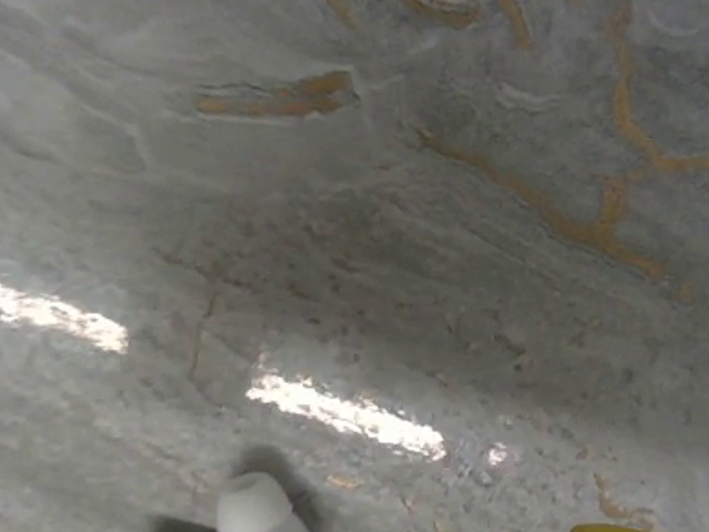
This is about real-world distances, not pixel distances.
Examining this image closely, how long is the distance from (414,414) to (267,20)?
67 millimetres

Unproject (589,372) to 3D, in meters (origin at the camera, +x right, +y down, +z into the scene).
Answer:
(0.037, 0.017, 0.117)

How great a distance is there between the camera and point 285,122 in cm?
10.9

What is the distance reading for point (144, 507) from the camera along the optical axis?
0.129 meters

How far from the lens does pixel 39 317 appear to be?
4.70 inches

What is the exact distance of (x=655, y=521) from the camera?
0.407ft

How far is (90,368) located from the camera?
12.2cm

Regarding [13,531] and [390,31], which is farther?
[13,531]

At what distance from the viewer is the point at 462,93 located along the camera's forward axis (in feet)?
0.350

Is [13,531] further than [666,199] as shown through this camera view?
Yes

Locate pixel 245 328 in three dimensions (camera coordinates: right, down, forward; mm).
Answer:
(-18, 11, 118)

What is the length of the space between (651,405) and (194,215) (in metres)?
0.080

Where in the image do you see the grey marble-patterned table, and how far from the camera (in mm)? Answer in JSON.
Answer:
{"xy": [427, 132], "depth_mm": 108}

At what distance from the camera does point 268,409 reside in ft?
0.400

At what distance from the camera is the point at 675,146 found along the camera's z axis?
107mm

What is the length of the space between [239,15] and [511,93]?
4.1 cm
